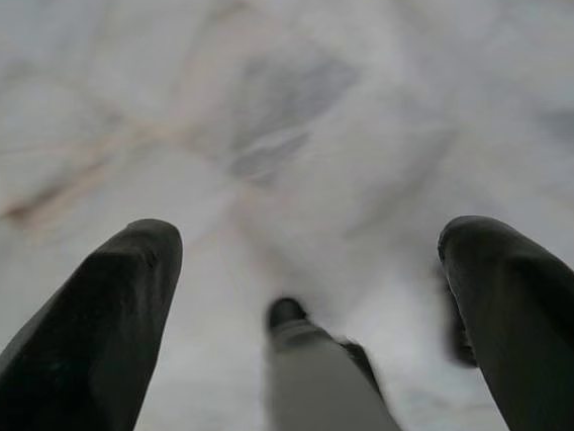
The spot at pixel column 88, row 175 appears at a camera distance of 65.5 centimeters.
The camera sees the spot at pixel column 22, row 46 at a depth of 81.8 centimeters.
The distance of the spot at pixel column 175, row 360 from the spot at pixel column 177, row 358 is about 0.4 centimeters.
